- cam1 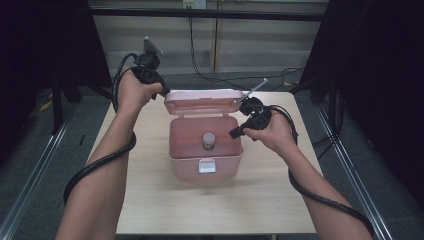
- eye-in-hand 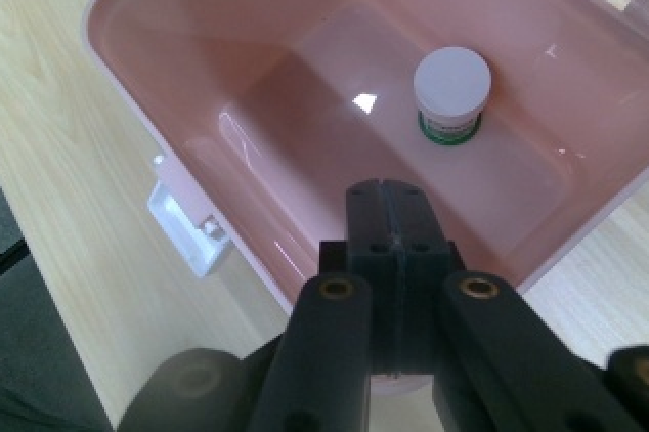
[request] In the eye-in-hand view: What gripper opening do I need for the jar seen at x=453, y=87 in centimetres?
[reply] 3.7cm
